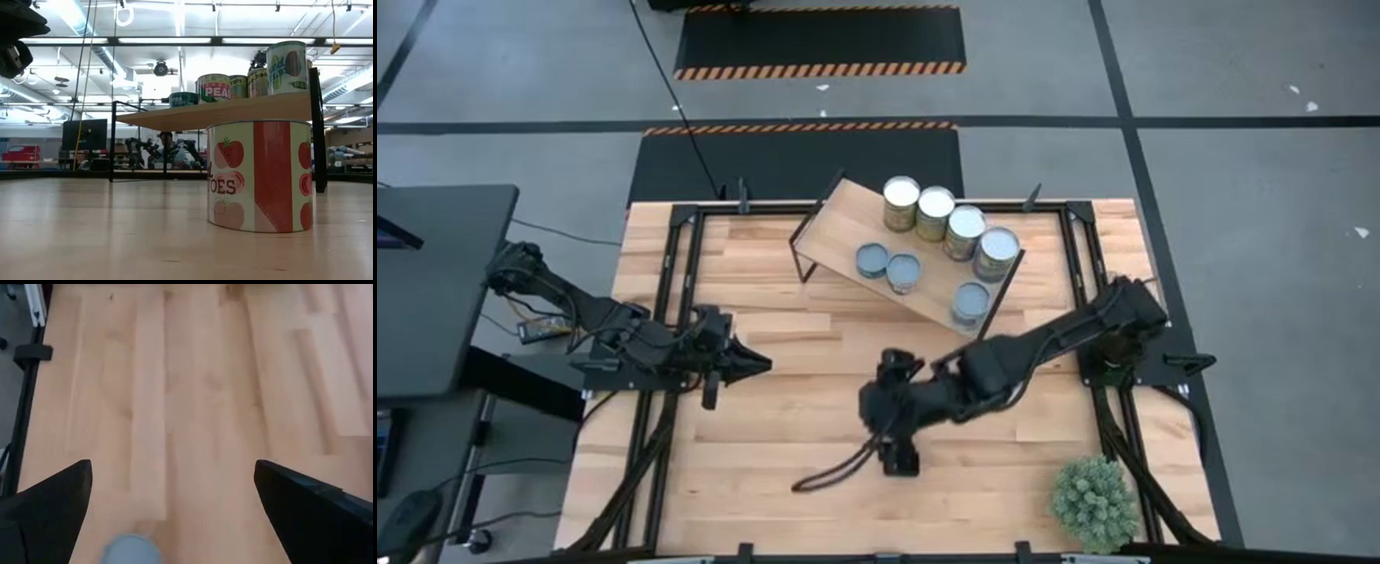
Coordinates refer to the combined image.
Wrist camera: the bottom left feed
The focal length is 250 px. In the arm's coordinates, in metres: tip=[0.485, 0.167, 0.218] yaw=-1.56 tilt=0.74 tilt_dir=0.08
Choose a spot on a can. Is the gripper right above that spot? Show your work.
Can: at (130, 551)
Going straight down, the gripper lands at: (175, 507)
Error right in the picture ≈ -0.045 m
Error up in the picture ≈ -0.046 m
Picture right, in the arm's axes = (cos(yaw), sin(yaw)) = (cos(-1.56), sin(-1.56)) = (0.011, -1.000)
Picture up, in the arm's axes = (-sin(yaw), cos(yaw)) = (1.000, 0.011)
Move = error right · picture right + error up · picture up = -0.045 · (0.011, -1.000) + (-0.046) · (1.000, 0.011) = (-0.046, 0.044) m
New position = tip + move = (0.485, 0.167) + (-0.046, 0.044) = (0.439, 0.211) m
Length of the move = √((-0.046)² + 0.044²) = 0.064 m
Lined up (within 0.02 m)? 0.064 ≥ 0.02, so no
